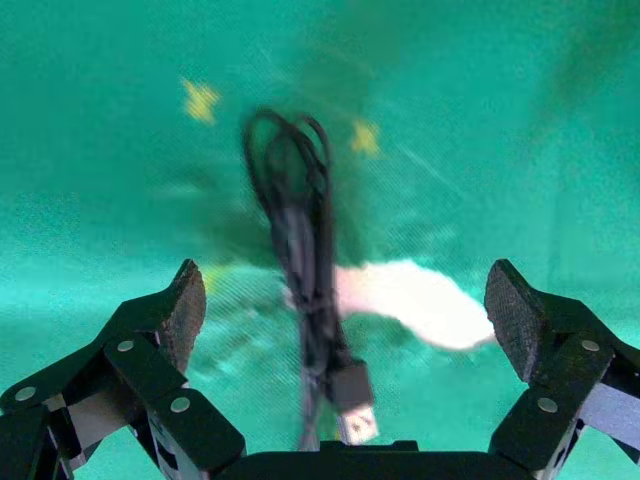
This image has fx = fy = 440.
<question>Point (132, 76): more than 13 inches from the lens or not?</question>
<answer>no</answer>
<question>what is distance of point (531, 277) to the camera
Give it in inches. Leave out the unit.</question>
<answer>8.3</answer>
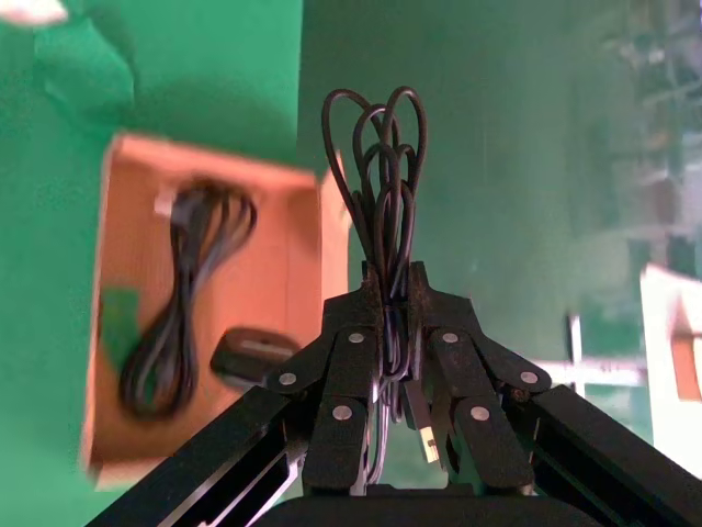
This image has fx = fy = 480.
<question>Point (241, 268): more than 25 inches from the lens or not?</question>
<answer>no</answer>
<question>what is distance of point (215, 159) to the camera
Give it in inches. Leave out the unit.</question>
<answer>15.2</answer>
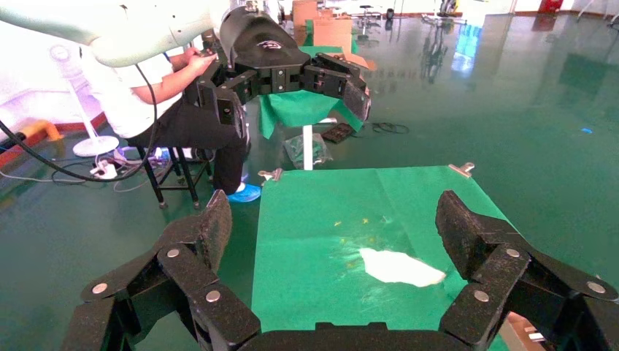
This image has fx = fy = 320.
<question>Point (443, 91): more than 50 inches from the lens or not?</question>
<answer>yes</answer>
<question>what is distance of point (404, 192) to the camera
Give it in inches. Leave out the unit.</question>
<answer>33.7</answer>
